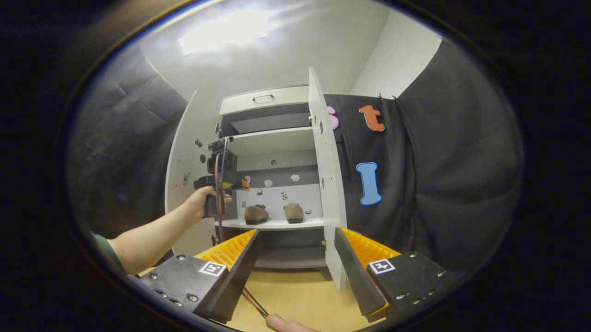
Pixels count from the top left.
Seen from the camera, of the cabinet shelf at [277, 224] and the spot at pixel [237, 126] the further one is the spot at pixel [237, 126].
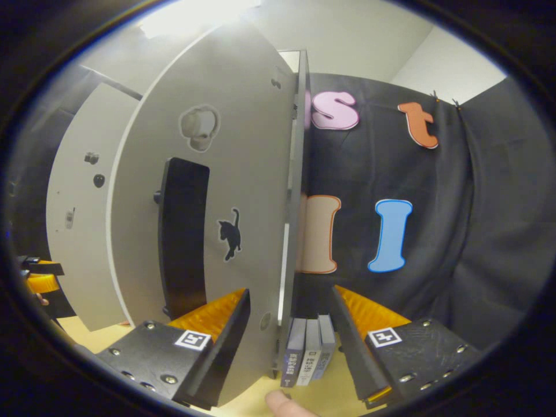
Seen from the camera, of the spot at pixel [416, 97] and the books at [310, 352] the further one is the spot at pixel [416, 97].
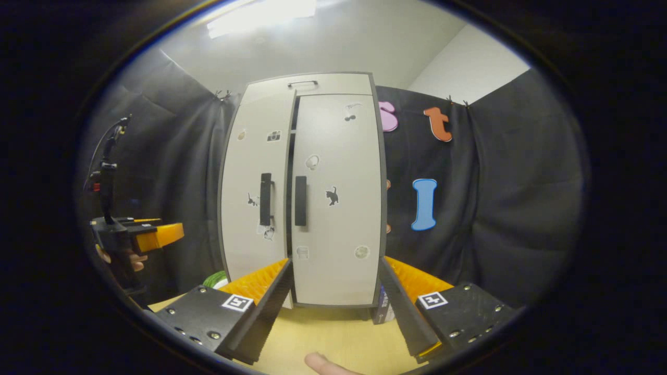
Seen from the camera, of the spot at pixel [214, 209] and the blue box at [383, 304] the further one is the spot at pixel [214, 209].
